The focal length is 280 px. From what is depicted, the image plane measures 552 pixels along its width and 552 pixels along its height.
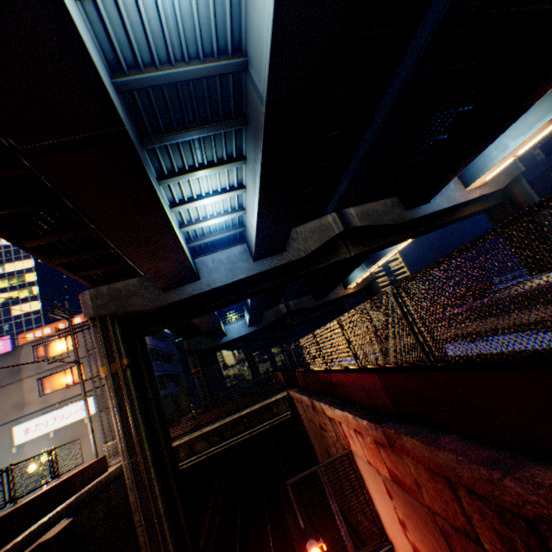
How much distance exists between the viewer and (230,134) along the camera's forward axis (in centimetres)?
942

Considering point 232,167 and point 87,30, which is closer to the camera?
point 87,30

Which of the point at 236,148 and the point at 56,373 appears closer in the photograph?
the point at 236,148

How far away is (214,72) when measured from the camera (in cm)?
696

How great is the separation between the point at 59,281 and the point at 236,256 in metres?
54.7

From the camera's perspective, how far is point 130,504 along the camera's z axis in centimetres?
1444

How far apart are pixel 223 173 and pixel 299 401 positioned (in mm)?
11649

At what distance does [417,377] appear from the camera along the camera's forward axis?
4125 mm

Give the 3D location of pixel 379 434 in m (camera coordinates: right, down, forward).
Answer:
(1.98, 3.04, 5.30)

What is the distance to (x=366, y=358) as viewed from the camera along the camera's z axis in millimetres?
6117

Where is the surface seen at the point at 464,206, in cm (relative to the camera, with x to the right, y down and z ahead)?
(1455, -536, 2131)

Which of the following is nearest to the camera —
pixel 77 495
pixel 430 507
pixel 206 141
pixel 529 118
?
pixel 430 507

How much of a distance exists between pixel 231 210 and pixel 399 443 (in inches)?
457

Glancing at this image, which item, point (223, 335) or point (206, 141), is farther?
point (223, 335)

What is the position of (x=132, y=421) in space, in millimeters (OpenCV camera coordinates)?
(-7040, 7125, 13531)

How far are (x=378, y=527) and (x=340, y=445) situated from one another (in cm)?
220

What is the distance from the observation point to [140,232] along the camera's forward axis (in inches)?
384

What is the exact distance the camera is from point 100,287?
1519 centimetres

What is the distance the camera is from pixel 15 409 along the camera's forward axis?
23062mm

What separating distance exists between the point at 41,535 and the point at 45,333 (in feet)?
70.6

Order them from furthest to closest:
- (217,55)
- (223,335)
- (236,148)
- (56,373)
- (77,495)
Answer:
(223,335)
(56,373)
(77,495)
(236,148)
(217,55)

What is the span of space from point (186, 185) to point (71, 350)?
23.1 m

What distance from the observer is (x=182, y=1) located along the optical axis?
5.79 meters
